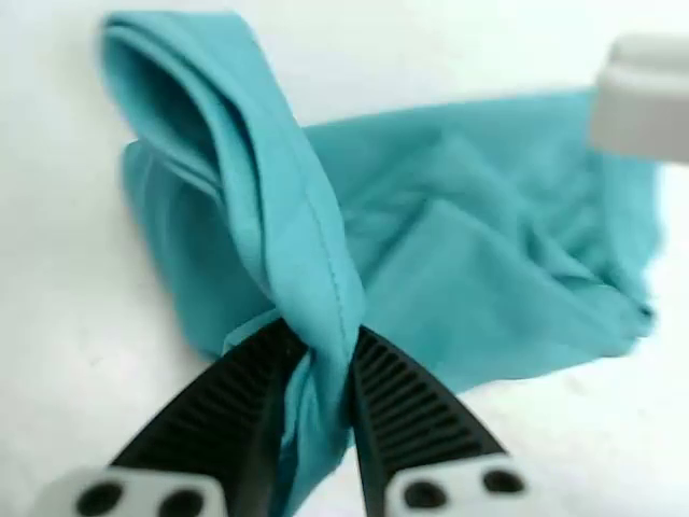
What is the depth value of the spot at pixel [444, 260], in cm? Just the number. 20.2
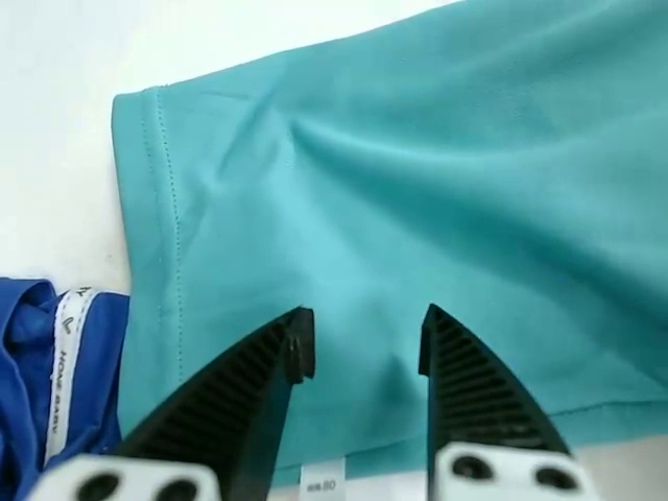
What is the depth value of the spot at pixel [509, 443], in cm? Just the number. 8.0
